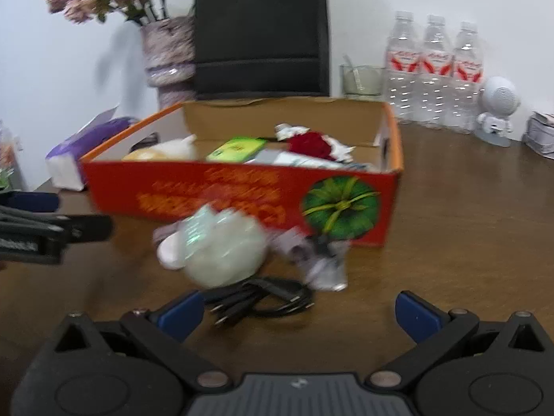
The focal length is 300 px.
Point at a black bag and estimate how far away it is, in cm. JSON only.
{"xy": [262, 36], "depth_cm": 44.8}
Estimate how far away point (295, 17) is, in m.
0.41
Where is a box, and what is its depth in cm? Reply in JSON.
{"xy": [353, 202], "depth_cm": 21.9}
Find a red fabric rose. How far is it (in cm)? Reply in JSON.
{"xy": [309, 143], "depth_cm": 33.6}
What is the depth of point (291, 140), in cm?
34.3
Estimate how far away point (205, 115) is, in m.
0.45
